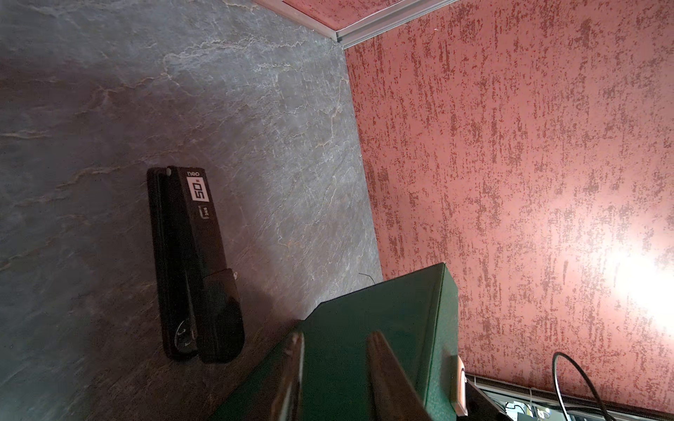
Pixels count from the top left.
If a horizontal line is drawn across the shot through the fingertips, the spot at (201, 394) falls below it.
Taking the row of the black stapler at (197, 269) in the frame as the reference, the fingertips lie below it.
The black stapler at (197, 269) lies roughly 13.0 cm from the fingertips.
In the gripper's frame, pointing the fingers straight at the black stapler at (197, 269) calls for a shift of 10.2 cm left and 2.9 cm down.
